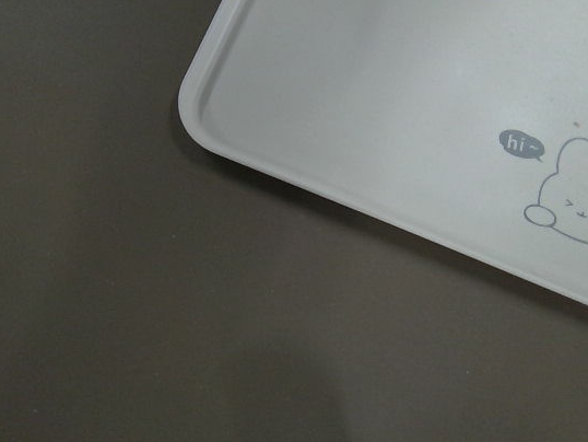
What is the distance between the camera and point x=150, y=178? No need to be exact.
That's 30 centimeters.
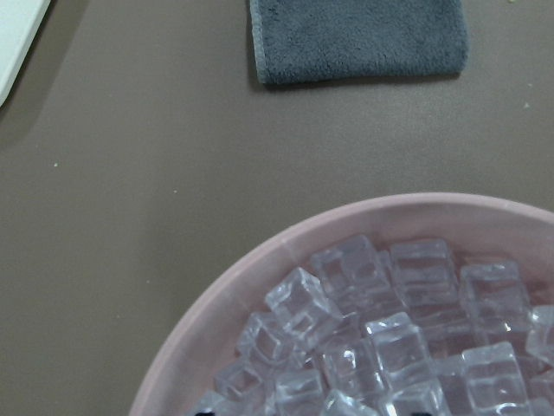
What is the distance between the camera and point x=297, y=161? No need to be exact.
That's 23 centimeters.
